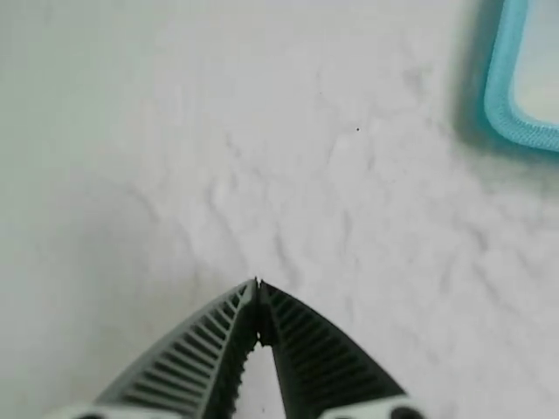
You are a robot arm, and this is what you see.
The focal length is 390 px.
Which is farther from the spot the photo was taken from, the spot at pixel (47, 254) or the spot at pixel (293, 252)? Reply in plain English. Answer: Of the spot at pixel (47, 254) and the spot at pixel (293, 252), the more distant from the viewpoint is the spot at pixel (47, 254).
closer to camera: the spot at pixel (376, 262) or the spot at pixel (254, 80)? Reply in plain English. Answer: Comparing the spot at pixel (376, 262) with the spot at pixel (254, 80), the nearer to the camera is the spot at pixel (376, 262).
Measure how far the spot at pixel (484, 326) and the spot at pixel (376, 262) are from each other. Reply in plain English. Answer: In the real scene, the spot at pixel (484, 326) and the spot at pixel (376, 262) are separated by 4 cm, point to point.
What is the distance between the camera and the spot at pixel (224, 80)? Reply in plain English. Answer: The depth at the spot at pixel (224, 80) is 22 cm.
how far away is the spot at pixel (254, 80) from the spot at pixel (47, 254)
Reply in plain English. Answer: Going straight from the spot at pixel (47, 254) to the spot at pixel (254, 80) covers 14 cm.
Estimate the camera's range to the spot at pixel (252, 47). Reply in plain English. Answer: In camera coordinates, the spot at pixel (252, 47) has a depth of 22 cm.
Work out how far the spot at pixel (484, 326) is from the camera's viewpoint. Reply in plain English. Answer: In this image, the depth of the spot at pixel (484, 326) is roughly 14 cm.
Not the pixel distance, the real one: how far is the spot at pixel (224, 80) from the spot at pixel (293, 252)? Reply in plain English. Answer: Measured point to point, the spot at pixel (224, 80) and the spot at pixel (293, 252) are 11 cm apart.
